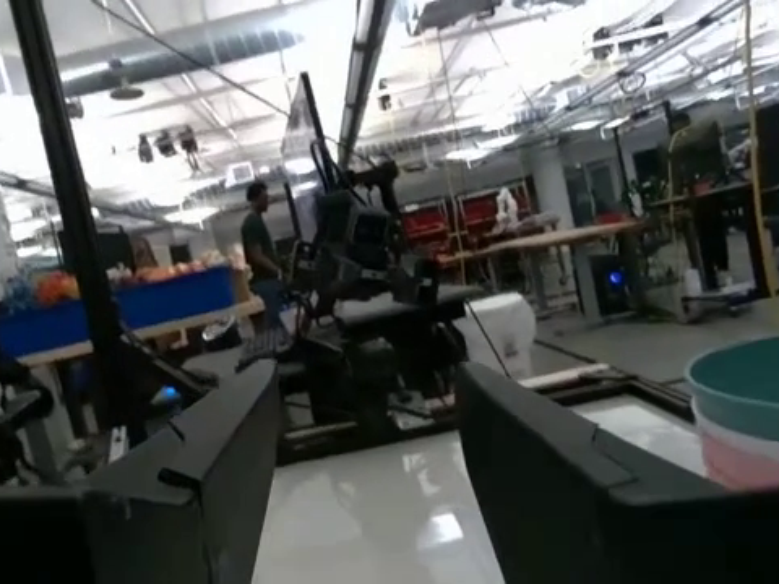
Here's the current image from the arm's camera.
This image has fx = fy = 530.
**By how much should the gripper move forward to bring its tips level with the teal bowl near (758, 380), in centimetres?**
19.2 centimetres ahead.

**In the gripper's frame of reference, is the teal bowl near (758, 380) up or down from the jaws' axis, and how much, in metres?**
The gripper should go 0.110 metres down.

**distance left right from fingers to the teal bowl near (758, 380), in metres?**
About 0.268 metres to the right, I think.

